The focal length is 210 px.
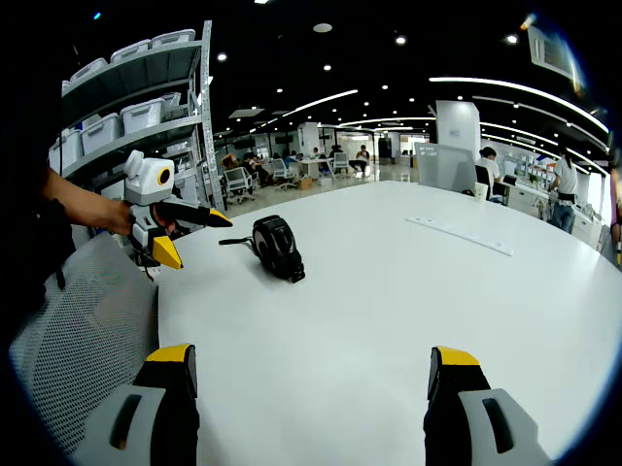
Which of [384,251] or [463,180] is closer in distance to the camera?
[384,251]

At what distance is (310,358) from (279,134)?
6.318 m

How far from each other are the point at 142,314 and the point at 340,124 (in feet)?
20.510

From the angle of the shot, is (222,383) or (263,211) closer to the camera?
(222,383)

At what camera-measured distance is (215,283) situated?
31.4 centimetres

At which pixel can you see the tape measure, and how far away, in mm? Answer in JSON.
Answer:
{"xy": [278, 249], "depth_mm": 297}

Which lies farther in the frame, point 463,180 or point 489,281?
point 463,180

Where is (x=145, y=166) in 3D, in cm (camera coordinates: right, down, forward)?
(-22.6, -10.9, 19.0)

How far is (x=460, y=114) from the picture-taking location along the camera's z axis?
278.4 cm

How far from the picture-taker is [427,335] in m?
0.176

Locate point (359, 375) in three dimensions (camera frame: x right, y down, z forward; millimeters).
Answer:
(39, 111, 152)

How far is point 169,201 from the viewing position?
0.846 feet

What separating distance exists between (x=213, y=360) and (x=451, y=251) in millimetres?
389

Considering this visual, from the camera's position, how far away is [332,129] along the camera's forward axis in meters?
5.214

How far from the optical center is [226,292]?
11.35 inches

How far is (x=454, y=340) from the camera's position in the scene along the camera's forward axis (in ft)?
0.527

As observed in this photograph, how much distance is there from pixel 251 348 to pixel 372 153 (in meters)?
5.786

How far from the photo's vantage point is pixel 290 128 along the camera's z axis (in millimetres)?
5358
